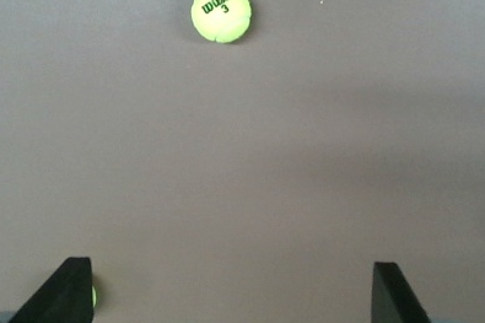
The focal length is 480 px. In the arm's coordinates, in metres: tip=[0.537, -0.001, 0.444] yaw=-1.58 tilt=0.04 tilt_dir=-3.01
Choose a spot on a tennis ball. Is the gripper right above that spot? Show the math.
Tennis ball: pixel (222, 7)
Where the gripper would land: (253, 112)
Error right in the picture ≈ -0.030 m
Error up in the picture ≈ 0.127 m
Picture right, in the arm's axes = (cos(yaw), sin(yaw)) = (cos(-1.58), sin(-1.58)) = (-0.009, -1.000)
Picture up, in the arm's axes = (-sin(yaw), cos(yaw)) = (1.000, -0.009)
Move = error right × picture right + error up × picture up = -0.030 × (-0.009, -1.000) + 0.127 × (1.000, -0.009) = (0.127, 0.029) m
Target = tip + move = (0.537, -0.001) + (0.127, 0.029) = (0.664, 0.028) m
Distance to move = √(0.127² + 0.029²) = 0.130 m
Lined up (within 0.02 m)? 0.130 ≥ 0.02, so no
